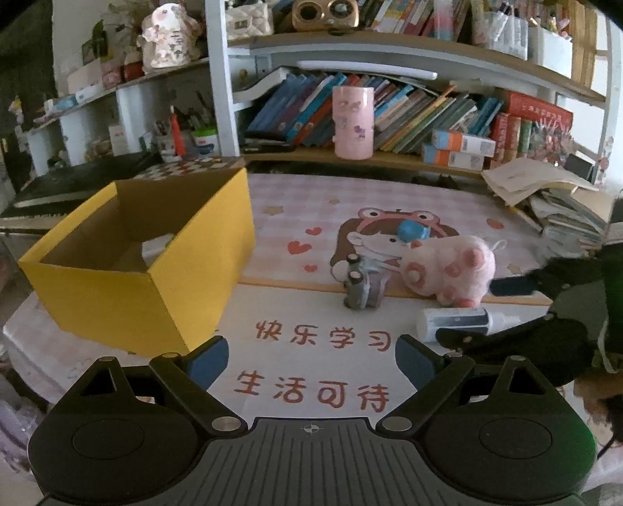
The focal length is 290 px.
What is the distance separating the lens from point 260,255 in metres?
0.392

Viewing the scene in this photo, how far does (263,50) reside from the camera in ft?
1.890

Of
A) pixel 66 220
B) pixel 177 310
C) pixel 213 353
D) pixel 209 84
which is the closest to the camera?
pixel 213 353

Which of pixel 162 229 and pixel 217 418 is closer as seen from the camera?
pixel 217 418

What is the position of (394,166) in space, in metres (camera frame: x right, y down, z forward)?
(0.178, -0.225, 0.600)

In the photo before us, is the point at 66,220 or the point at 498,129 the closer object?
the point at 66,220

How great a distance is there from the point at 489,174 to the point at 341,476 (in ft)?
2.158

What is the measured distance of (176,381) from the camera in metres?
0.078

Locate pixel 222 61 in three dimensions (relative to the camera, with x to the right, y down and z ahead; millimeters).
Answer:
(-199, -453, 497)

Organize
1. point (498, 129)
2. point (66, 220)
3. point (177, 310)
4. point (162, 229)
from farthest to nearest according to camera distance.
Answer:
point (498, 129)
point (162, 229)
point (66, 220)
point (177, 310)

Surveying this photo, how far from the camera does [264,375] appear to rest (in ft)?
0.815

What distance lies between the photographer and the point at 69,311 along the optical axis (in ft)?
0.774

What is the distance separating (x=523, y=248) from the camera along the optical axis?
39.3cm

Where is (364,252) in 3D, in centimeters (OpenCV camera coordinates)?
(6.9, -2.2, 39.3)

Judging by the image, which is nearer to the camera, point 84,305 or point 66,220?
point 84,305

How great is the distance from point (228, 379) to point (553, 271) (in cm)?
30.6

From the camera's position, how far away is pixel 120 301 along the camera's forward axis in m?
0.201

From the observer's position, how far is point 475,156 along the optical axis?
54.8 cm

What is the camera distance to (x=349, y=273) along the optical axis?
0.955ft

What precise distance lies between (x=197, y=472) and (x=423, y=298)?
312 mm

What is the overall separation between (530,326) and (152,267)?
0.260m

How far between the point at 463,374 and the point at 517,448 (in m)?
0.038

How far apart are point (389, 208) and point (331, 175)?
0.735 ft
